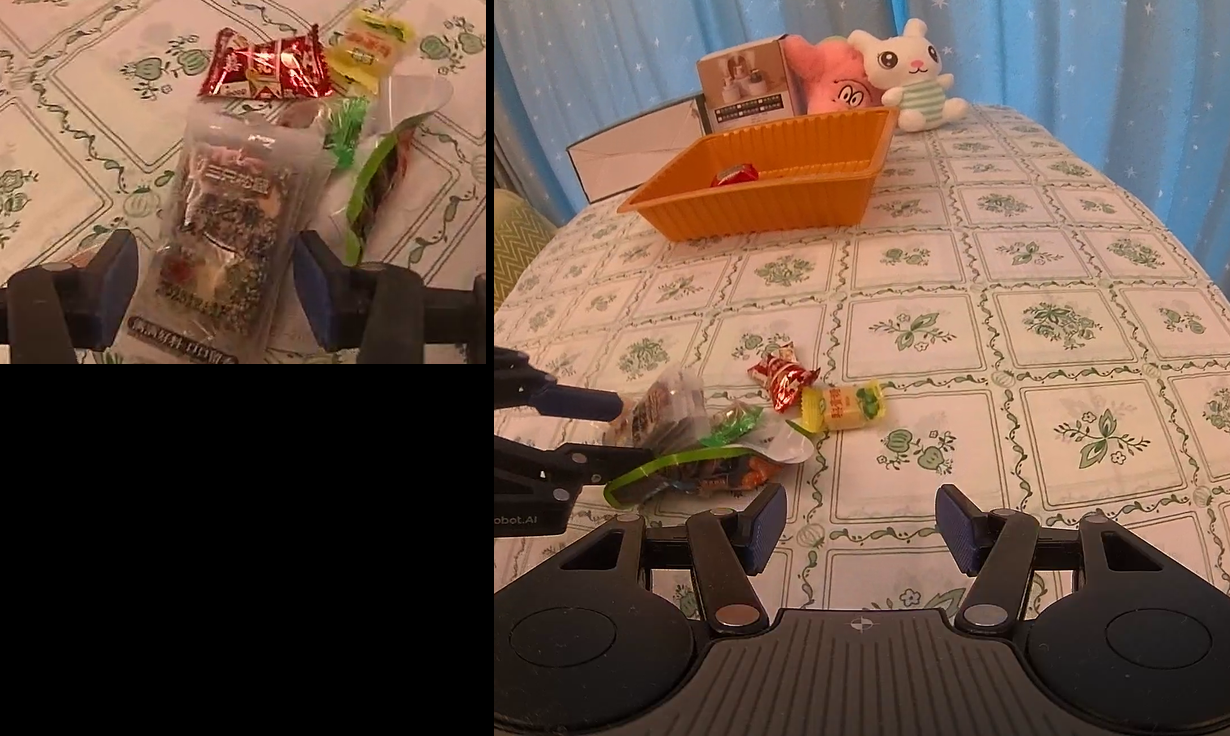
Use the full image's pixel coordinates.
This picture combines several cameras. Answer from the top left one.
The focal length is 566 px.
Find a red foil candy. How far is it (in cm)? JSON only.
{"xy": [271, 66], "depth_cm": 22.8}
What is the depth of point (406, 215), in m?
0.197
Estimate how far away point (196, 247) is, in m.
0.164
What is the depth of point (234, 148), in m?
0.171
